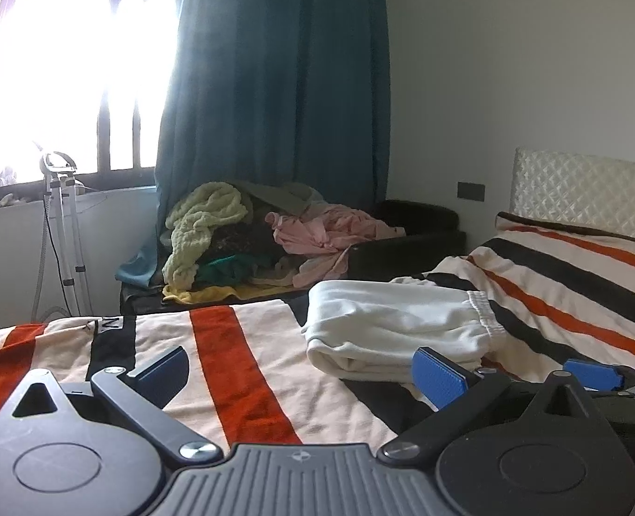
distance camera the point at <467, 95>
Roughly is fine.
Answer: 1.5 meters, roughly.
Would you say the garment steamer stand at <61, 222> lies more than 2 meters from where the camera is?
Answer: no
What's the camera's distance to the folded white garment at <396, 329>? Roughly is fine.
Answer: Maybe 0.6 meters.
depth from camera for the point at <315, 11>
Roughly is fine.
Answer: It's 1.7 meters away.
